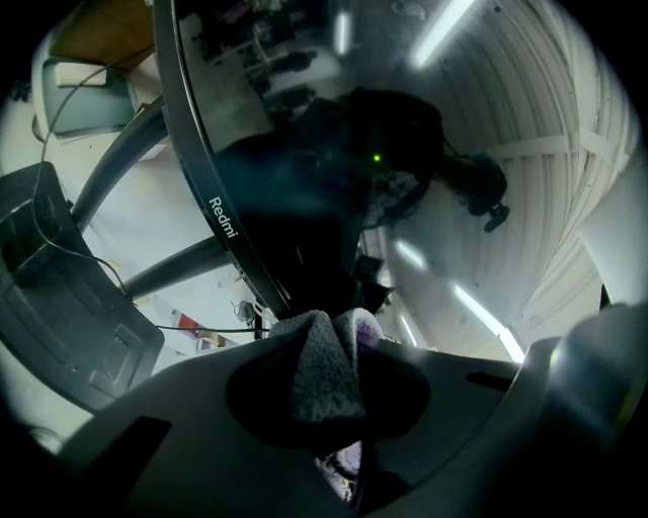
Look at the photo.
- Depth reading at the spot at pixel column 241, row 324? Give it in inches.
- around 25.9 inches
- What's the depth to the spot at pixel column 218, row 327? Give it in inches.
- around 22.0 inches
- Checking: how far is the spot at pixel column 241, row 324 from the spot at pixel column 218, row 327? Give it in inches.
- around 4.7 inches
